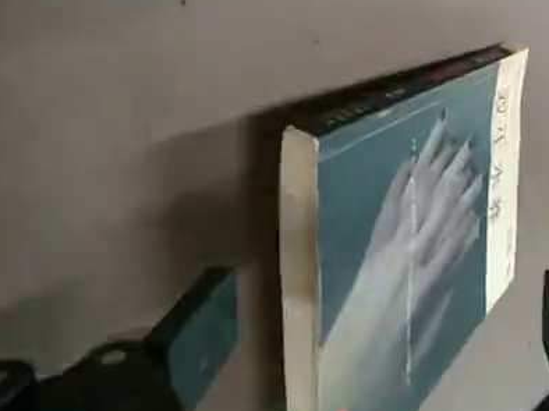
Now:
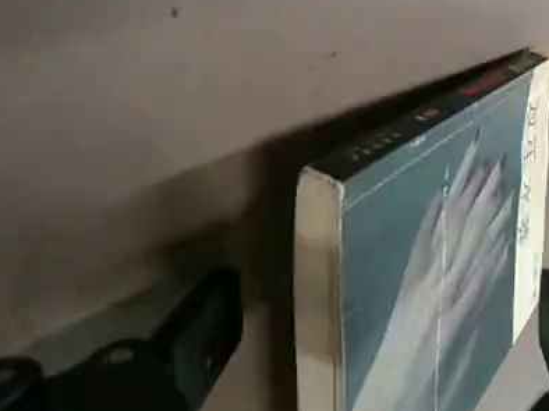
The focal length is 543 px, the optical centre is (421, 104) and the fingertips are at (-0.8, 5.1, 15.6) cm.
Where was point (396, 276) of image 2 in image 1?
[367, 227]
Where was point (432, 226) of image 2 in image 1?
[401, 189]
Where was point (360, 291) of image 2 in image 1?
[334, 236]
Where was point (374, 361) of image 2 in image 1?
[346, 300]
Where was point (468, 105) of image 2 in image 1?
[435, 86]
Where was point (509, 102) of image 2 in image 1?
[476, 88]
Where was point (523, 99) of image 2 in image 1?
[490, 87]
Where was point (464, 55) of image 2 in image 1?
[434, 49]
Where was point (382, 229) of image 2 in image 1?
[354, 183]
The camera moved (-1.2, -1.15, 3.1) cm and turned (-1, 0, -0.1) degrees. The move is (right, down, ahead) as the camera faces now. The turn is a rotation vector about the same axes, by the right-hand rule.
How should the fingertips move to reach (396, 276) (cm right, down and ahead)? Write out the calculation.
Same point in image 1: (367, 227)
Lens distortion: small
With the camera's turn undone = (367, 227) rotated by (1, 0, 0.1) degrees = (367, 217)
Disparity in y = 217 - 276 = -59 px
Pixels from centre = 217 - 104 = 113 px
Depth = (focal length * move down - pixels from centre * move ahead) / disparity = (543 * (-1.15) - 113 * 3.1) / (-59) = (-624.45 - 350.3) / (-59) = -974.75 / (-59) = 16.5 cm
Right of the camera = (x - centre x) * depth / focal length = (396 - 421) * 16.5 / 543 = -0.8 cm
Down from the camera = (y - centre y) * depth / focal length = (276 - 104) * 16.5 / 543 = 5.2 cm
Offset = (right, down, depth) - fingertips = (-0.8, 5.2, 16.5) - (-0.8, 5.1, 15.6) = (0.0, 0.1, 0.9) cm
If I closed now, would that point be between the fingertips? maybe
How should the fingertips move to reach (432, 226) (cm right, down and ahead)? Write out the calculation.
Same point in image 1: (401, 189)
Lens distortion: small
With the camera's turn undone = (401, 189) rotated by (1, 0, 0.1) degrees = (401, 179)
Disparity in y = 179 - 226 = -47 px
Pixels from centre = 179 - 104 = 75 px
Depth = (focal length * move down - pixels from centre * move ahead) / disparity = (543 * (-1.15) - 75 * 3.1) / (-47) = (-624.45 - 232.5) / (-47) = -856.95 / (-47) = 18.2 cm
Right of the camera = (x - centre x) * depth / focal length = (432 - 421) * 18.2 / 543 = 0.4 cm
Down from the camera = (y - centre y) * depth / focal length = (226 - 104) * 18.2 / 543 = 4.1 cm
Offset = (right, down, depth) - fingertips = (0.4, 4.1, 18.2) - (-0.8, 5.1, 15.6) = (1.2, -1.0, 2.6) cm
If I closed now, would that point be between the fingertips? no
